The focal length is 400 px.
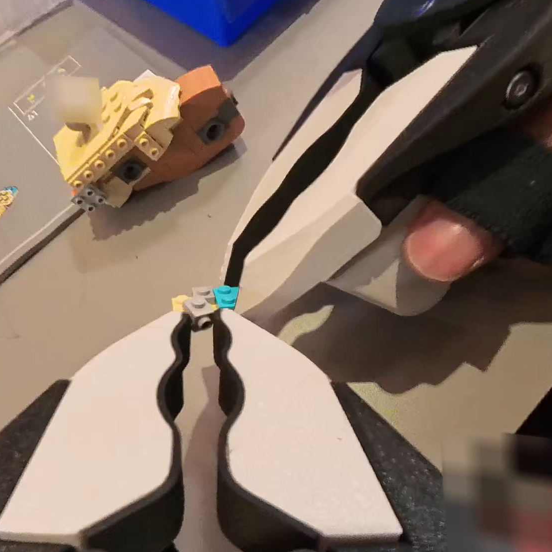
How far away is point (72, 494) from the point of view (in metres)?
0.057

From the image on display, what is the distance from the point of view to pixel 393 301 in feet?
0.474

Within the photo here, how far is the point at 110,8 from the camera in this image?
0.333 meters

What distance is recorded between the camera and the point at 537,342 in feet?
0.635

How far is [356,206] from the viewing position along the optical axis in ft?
0.382

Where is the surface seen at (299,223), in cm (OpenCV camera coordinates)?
(0.5, -1.4, 12.6)

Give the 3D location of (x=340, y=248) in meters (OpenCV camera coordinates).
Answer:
(0.016, -0.006, 0.123)

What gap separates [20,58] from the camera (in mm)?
322

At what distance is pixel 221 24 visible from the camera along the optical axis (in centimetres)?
27.9

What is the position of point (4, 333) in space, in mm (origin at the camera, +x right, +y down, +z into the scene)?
(-164, 34, 214)

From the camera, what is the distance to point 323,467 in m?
0.071

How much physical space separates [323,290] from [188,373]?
80 mm

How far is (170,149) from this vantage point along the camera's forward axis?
0.766 ft
